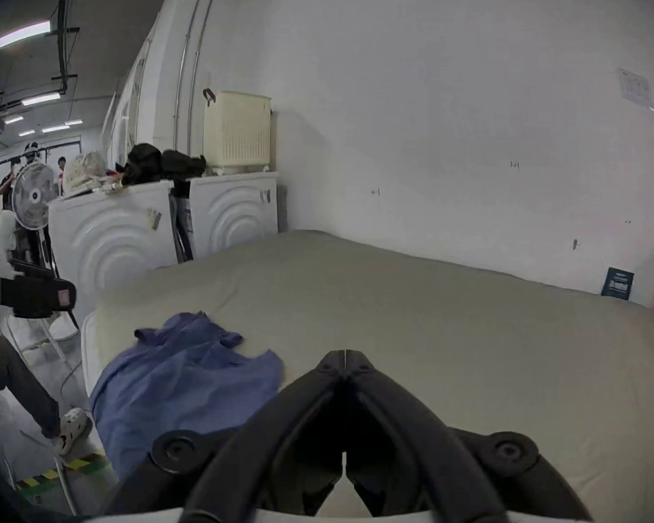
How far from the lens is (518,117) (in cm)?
63.4

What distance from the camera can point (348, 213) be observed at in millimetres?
1270

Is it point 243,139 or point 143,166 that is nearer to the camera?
point 143,166

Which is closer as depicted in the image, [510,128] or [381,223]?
[510,128]

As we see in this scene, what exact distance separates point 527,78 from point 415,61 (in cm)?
52.7

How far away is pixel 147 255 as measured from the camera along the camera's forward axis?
2.743 ft

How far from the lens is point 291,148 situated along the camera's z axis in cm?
139.0

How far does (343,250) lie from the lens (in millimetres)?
1090

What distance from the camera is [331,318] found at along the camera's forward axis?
57.0 centimetres

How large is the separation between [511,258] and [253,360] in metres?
1.024

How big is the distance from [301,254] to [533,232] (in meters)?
0.999

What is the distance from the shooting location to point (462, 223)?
923 mm

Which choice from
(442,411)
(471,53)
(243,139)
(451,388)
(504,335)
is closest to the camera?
(442,411)

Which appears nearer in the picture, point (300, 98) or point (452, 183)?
point (452, 183)

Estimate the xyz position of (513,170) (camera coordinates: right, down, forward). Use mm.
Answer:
(750, -361, 722)

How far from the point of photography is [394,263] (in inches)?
37.13

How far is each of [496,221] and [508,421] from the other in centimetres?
83.3

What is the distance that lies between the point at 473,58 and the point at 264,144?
4.077ft

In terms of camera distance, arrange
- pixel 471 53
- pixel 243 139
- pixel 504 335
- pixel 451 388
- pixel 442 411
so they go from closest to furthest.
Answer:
pixel 442 411 < pixel 451 388 < pixel 504 335 < pixel 471 53 < pixel 243 139

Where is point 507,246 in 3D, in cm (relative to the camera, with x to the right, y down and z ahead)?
(75.9, -5.5, 82.1)

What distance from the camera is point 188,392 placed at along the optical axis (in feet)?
1.105

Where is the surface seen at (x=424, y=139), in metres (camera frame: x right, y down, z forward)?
(0.428, -0.543, 0.917)

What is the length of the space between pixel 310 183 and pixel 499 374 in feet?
4.271
